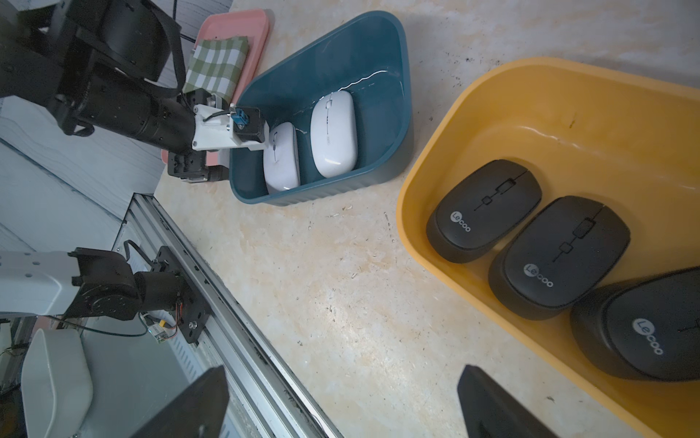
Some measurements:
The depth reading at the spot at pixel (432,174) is 22.4 centimeters.
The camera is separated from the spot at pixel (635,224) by 18.2 centimeters.
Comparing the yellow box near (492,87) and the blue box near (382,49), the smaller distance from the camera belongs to the yellow box.
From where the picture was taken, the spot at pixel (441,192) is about 24.5 centimeters away.
